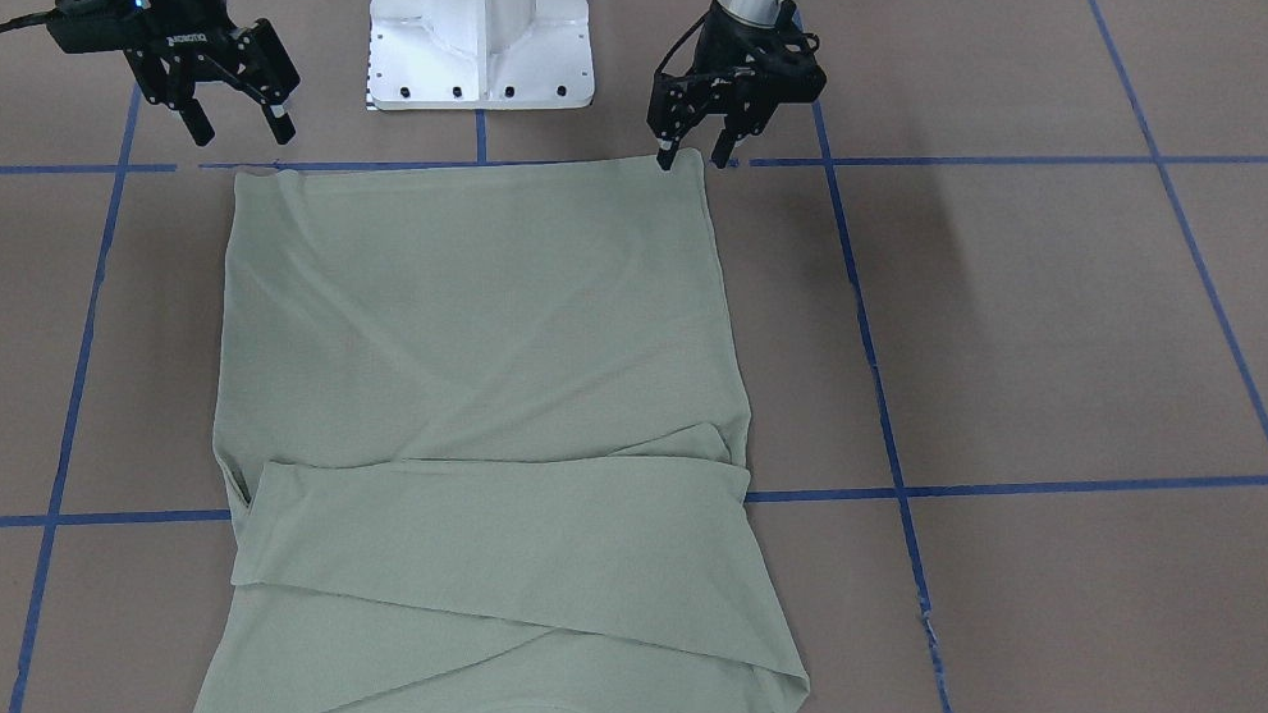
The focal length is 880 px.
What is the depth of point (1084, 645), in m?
0.807
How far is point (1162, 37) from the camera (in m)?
1.130
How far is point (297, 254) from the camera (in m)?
0.930
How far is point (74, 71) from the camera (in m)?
1.026
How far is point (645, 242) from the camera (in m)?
0.960
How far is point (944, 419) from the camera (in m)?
0.891
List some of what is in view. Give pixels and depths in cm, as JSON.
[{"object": "olive green long-sleeve shirt", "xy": [499, 570], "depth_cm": 80.1}]
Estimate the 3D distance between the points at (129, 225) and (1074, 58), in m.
1.155
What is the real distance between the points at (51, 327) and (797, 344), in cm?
76.0
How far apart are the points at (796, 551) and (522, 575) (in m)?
0.260
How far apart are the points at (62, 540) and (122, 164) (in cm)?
42.2
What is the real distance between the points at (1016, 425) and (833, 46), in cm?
52.4
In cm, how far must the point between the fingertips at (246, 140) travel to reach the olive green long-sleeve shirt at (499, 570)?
45.3
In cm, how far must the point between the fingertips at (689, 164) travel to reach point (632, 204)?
7.4
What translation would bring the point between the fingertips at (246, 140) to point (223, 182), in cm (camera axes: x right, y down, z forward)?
-8.2, -0.1, 16.7
